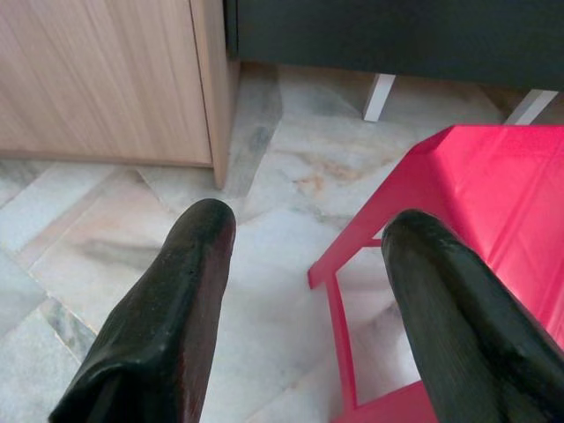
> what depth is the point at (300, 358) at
~64.3 centimeters
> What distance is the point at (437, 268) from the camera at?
~7.4 centimeters
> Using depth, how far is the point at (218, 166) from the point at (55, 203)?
~36.5 centimeters
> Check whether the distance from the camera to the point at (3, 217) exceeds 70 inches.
No
